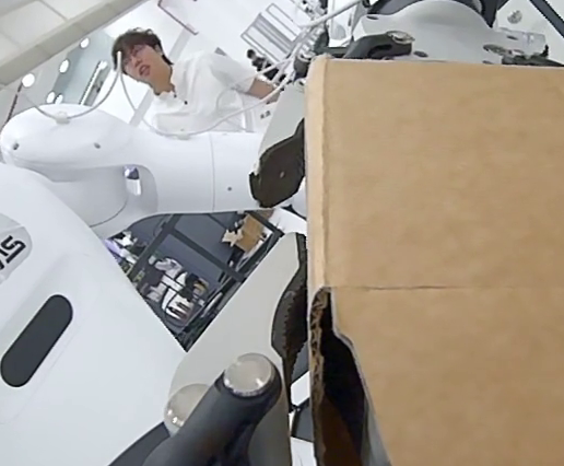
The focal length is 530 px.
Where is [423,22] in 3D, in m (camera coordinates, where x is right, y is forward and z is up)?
(0.057, 0.212, 0.087)

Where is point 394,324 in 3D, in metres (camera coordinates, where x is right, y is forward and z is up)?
(0.015, 0.070, -0.012)

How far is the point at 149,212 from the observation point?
1.980ft

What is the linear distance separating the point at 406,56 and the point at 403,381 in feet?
0.504

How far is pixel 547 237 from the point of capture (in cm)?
7.9

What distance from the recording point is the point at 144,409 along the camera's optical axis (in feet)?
1.325

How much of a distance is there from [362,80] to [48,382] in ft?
1.043

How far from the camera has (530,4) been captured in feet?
2.727

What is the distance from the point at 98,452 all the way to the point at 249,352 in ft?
1.046

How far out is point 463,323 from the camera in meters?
0.069

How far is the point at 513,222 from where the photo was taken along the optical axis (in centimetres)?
8.3

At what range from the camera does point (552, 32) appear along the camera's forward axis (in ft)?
2.738

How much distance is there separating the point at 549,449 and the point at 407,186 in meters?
0.050

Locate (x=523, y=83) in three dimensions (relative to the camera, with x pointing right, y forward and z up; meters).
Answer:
(0.058, 0.121, 0.037)

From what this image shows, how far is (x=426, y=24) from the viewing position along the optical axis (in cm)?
21.1

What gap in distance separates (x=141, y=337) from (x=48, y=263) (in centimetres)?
9.1

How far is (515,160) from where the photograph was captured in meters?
0.096
